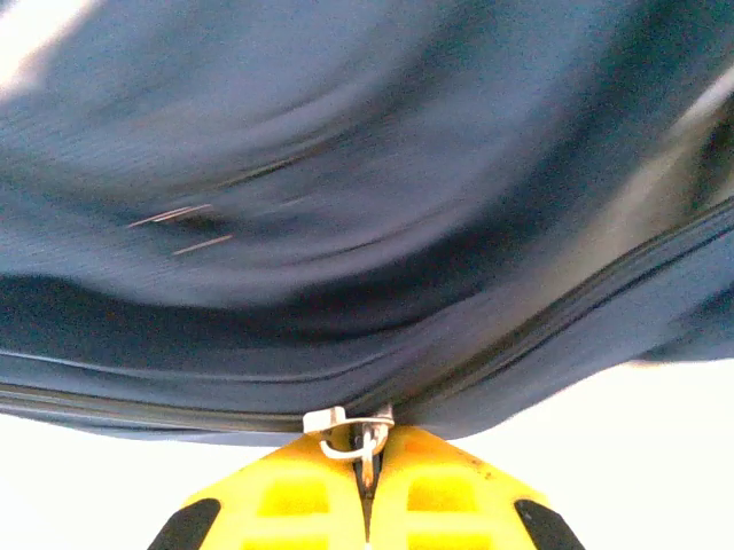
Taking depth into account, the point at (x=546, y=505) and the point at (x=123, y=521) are 0.15 metres apart.
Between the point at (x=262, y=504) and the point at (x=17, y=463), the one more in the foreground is the point at (x=262, y=504).
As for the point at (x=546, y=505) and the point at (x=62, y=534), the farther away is the point at (x=62, y=534).
